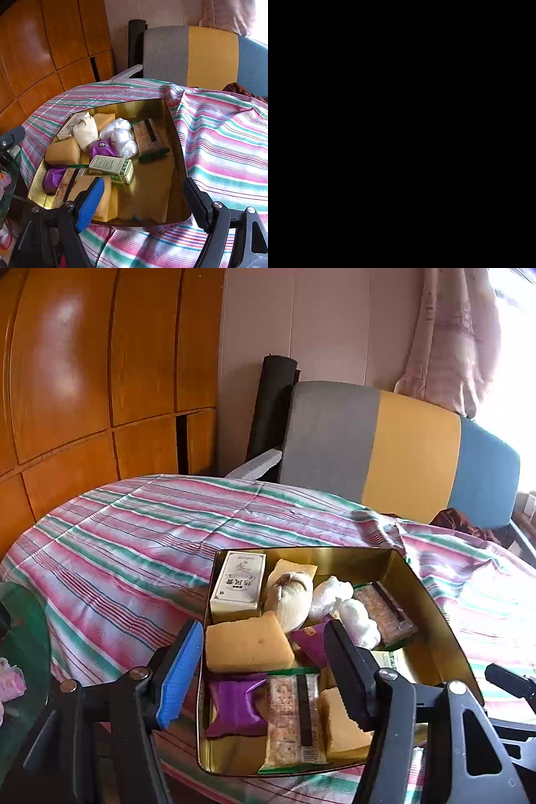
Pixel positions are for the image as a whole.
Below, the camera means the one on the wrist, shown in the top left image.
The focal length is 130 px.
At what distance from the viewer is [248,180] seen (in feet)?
0.508

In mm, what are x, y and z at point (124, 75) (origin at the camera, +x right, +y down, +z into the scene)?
(-67, -396, 788)

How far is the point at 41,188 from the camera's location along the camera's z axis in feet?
0.631

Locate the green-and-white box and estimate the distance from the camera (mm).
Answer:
(112, 168), 190 mm

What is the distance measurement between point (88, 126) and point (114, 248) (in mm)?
221

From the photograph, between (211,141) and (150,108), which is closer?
(211,141)

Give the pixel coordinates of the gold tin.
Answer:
[177, 144]

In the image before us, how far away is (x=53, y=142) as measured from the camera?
0.255 m

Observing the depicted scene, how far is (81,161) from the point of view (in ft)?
0.835

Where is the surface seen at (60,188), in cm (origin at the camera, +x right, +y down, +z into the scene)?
(-13.4, 9.4, 18.5)

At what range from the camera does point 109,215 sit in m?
0.167

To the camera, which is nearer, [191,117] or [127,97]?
[191,117]

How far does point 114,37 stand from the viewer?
111.0cm

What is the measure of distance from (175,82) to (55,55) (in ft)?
3.193

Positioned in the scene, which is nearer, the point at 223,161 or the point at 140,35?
the point at 223,161

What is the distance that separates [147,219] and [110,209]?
0.060 metres

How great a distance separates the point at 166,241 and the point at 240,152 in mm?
236

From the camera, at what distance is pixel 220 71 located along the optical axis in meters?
0.652

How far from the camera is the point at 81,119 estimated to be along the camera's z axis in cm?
24.8
